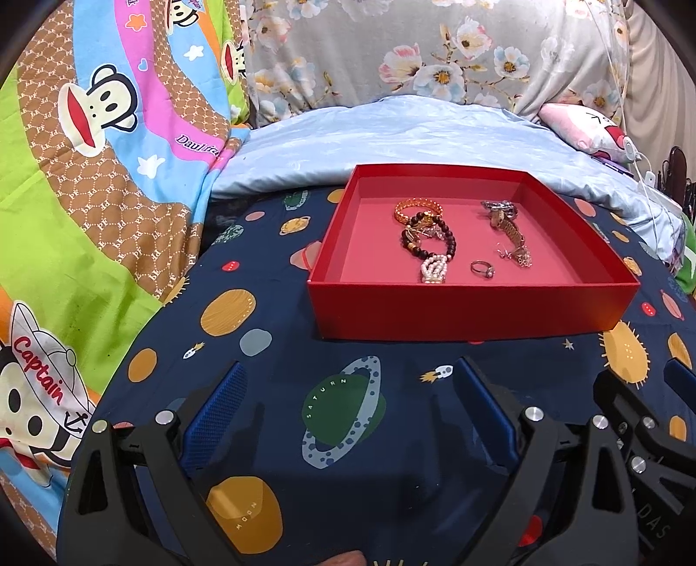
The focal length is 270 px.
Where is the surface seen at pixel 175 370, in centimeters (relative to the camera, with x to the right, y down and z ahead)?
(-13.1, 6.6, 16.5)

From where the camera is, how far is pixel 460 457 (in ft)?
0.35

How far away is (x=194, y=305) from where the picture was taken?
22.2cm

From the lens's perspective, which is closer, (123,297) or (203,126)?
(123,297)

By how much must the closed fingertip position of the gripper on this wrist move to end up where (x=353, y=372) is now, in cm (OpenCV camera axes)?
(0.4, 1.9, 2.6)

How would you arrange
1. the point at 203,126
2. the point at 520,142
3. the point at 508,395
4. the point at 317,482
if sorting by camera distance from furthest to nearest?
the point at 520,142, the point at 203,126, the point at 317,482, the point at 508,395

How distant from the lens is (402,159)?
0.37m

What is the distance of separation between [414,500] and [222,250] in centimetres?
30.6

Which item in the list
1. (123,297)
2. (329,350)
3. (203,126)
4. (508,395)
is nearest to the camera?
(508,395)

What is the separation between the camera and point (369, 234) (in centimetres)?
27.6

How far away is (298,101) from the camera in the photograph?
954mm

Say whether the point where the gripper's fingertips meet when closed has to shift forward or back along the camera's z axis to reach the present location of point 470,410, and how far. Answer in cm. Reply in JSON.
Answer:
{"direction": "back", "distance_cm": 3.9}

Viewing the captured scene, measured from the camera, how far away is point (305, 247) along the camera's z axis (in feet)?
0.90

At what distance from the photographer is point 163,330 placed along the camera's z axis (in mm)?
199

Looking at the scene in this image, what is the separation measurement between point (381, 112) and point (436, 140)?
0.51m

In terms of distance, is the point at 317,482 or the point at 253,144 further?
the point at 253,144

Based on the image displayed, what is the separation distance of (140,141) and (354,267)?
490 millimetres

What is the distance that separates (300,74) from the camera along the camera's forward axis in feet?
2.80

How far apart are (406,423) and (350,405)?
1.32 inches

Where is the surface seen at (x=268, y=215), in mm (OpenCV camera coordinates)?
(-112, -95, 357)

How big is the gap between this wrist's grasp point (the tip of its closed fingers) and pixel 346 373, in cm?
3.3

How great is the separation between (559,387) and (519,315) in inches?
2.34

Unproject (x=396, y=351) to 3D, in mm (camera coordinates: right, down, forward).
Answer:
(31, 43, 163)

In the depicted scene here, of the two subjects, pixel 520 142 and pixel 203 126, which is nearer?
pixel 203 126

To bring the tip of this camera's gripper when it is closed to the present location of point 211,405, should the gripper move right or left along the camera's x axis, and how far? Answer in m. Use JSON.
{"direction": "left", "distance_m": 0.047}

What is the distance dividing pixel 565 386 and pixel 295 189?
429 mm

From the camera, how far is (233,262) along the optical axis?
0.27 metres
